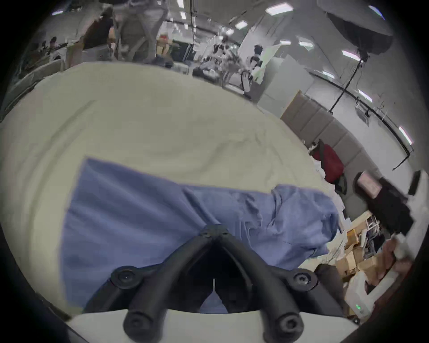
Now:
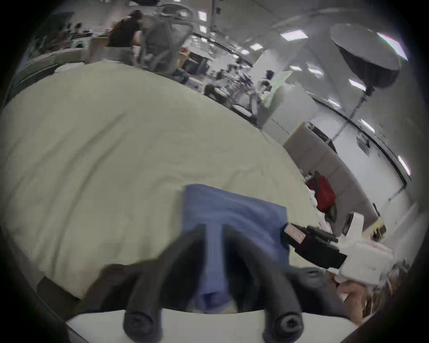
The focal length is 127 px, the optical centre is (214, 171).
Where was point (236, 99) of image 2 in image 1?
[226, 80]
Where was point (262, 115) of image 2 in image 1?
[255, 91]
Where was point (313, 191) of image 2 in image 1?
[319, 162]
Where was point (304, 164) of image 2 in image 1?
[305, 134]
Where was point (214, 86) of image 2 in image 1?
[202, 69]
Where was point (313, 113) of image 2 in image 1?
[308, 85]
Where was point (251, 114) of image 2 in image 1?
[243, 91]
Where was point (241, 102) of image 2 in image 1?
[232, 81]
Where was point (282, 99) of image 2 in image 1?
[274, 73]
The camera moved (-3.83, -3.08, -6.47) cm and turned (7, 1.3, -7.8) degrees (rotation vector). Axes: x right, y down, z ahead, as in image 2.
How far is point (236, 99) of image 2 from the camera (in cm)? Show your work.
In image 1: (226, 80)
Lens distortion: too large to triangulate
Estimated depth ≈ 343.0 cm
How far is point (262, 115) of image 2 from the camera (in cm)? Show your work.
In image 1: (255, 91)
Lens distortion: too large to triangulate
Estimated depth ≈ 318.8 cm
